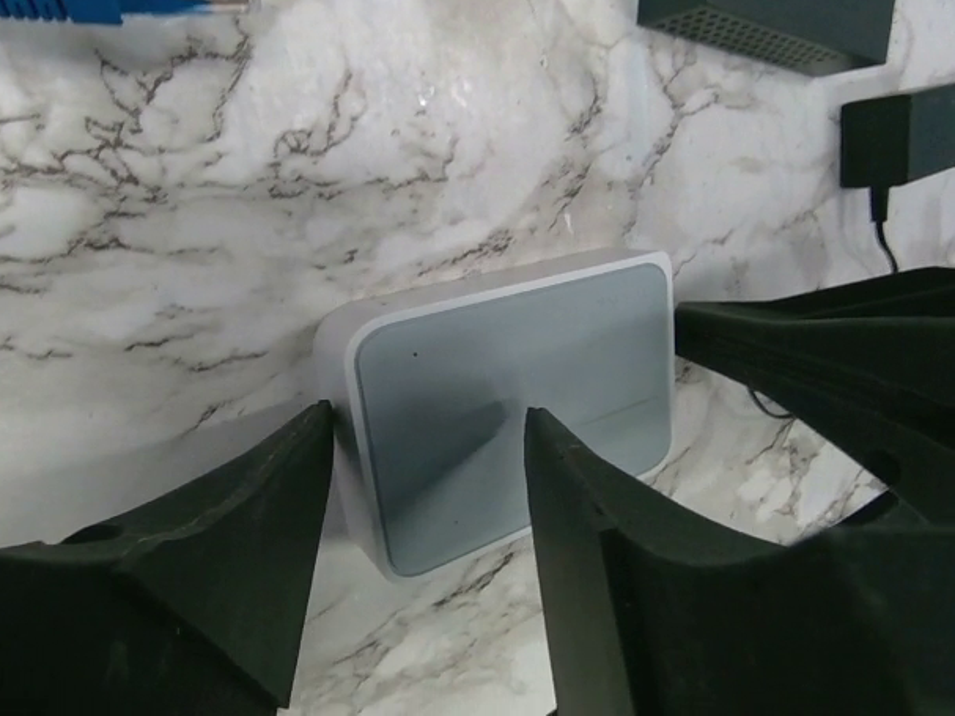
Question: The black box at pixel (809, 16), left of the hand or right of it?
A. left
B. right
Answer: B.

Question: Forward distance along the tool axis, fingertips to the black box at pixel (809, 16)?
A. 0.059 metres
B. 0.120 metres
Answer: B.

